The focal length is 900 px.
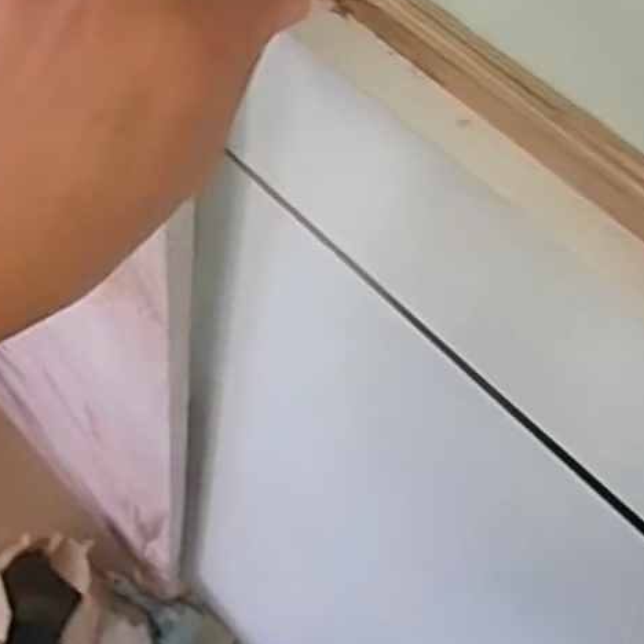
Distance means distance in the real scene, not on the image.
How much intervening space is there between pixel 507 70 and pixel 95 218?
15.4cm

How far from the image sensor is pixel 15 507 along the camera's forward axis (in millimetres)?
1457

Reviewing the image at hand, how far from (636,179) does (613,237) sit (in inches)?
0.77

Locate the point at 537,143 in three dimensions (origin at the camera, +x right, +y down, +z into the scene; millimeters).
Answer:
(70, -59, 299)

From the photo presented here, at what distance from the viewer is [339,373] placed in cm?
139.6

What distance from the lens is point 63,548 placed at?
4.310 feet

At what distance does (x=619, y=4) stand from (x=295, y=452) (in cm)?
105.3

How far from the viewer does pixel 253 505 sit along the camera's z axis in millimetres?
1444

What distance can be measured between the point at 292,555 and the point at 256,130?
115.0 centimetres

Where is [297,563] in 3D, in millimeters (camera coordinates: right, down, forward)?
(-42, 359, 1442)

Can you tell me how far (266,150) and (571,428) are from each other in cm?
16.5

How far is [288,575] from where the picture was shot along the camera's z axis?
1443 millimetres

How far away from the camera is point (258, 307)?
1388 mm

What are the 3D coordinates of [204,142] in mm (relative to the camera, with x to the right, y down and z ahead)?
(-33, -50, 243)

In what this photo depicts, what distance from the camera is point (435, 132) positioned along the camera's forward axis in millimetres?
305

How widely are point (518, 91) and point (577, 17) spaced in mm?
186

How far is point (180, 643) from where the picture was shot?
1436 mm

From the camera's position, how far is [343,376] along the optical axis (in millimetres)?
1388
